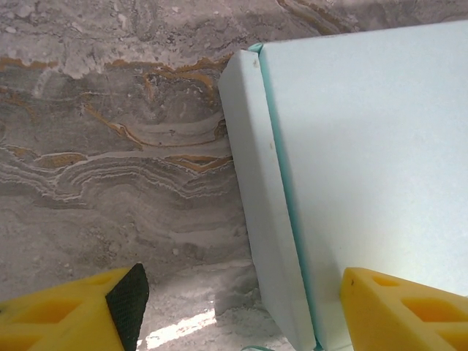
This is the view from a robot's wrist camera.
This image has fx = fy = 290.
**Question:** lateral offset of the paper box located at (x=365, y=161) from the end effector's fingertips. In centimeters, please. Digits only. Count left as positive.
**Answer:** -4.2

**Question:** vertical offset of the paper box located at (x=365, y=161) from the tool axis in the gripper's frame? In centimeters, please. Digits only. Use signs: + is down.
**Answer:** -3.4

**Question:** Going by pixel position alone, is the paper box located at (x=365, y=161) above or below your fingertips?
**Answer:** above

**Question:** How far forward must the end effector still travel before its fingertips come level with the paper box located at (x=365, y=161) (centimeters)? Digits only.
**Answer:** 2.2

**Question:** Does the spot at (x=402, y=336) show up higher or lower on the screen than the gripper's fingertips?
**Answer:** lower

